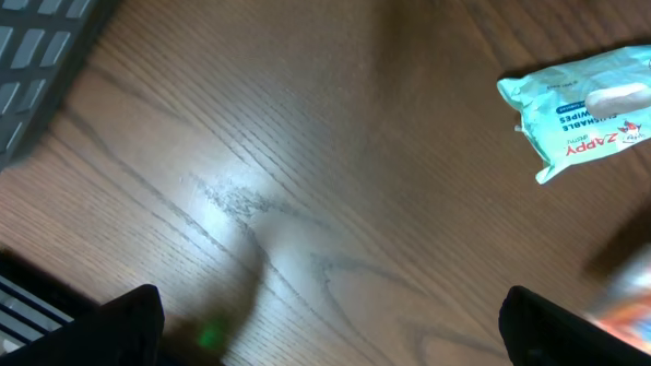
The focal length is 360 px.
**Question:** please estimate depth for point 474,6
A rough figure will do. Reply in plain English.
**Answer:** Somewhere near 252 millimeters.

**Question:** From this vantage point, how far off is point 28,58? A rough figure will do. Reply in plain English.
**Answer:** 217 millimeters from the camera.

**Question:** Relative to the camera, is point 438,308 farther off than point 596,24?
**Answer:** Yep.

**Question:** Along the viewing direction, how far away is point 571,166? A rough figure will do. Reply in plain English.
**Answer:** I'd say 281 millimeters.

